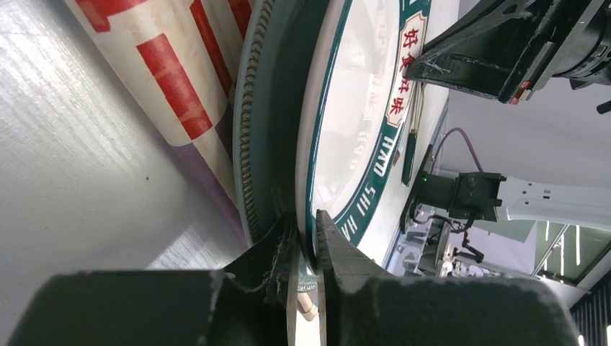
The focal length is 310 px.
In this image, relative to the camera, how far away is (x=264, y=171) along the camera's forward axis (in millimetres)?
120

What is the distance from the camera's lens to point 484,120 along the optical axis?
81.7 cm

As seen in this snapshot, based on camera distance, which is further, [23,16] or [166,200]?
[166,200]

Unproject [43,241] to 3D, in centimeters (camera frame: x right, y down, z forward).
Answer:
(-7.4, 1.9, 8.5)

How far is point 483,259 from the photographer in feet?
8.627

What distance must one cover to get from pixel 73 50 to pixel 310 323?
255 millimetres

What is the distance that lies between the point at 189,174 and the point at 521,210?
21.70 inches

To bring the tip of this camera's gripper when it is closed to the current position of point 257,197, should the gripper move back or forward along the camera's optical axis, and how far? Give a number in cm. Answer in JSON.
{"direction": "back", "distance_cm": 2.8}

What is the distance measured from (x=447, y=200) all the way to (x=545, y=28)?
1.295ft

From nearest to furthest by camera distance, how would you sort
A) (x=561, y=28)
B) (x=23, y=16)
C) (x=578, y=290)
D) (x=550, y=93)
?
1. (x=23, y=16)
2. (x=561, y=28)
3. (x=550, y=93)
4. (x=578, y=290)

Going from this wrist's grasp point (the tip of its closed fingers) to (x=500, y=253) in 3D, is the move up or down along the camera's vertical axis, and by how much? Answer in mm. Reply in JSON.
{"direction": "down", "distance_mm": 643}

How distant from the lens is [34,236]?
3.28 inches

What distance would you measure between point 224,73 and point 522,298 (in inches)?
4.31

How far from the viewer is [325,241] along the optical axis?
3.85 inches

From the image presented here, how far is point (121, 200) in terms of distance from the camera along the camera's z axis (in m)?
0.102

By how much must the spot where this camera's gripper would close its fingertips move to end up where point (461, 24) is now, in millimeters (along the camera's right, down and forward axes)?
(115, -131, 83)

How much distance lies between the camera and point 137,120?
0.101 metres

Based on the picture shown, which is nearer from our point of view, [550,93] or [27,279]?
[27,279]

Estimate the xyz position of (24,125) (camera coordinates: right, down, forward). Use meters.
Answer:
(-0.071, -0.012, 0.077)

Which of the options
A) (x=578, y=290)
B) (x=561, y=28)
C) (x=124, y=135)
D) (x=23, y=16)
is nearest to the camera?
(x=23, y=16)

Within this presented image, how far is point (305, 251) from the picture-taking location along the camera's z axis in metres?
0.122

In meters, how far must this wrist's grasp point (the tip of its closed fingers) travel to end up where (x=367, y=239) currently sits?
0.235

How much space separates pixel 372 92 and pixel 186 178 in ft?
0.497

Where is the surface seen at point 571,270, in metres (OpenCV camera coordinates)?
(2.459, 0.907, 2.908)

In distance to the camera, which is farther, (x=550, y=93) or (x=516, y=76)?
(x=550, y=93)

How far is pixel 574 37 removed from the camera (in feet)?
0.720

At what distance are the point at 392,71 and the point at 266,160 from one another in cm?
16.1
